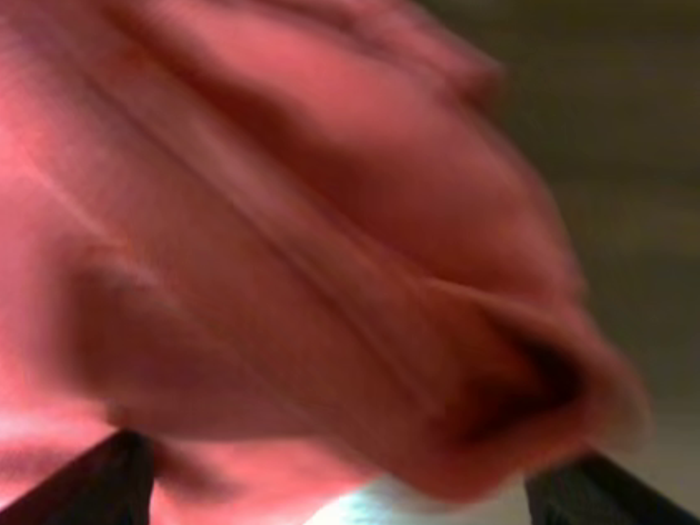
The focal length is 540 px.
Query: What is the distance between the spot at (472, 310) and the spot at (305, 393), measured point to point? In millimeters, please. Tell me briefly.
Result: Looks like 37 mm.
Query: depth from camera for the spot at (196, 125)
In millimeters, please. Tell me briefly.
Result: Close to 107 mm.
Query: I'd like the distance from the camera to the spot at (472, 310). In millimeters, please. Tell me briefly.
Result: Roughly 108 mm.
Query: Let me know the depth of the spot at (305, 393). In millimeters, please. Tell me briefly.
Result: I'd say 107 mm.
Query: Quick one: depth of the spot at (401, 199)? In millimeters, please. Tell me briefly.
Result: About 111 mm.
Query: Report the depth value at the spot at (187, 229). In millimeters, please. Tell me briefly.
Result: 105 mm or so.
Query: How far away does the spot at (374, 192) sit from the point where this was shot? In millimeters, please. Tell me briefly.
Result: Somewhere near 111 mm.
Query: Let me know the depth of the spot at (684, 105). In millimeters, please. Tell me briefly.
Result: It's 115 mm away.
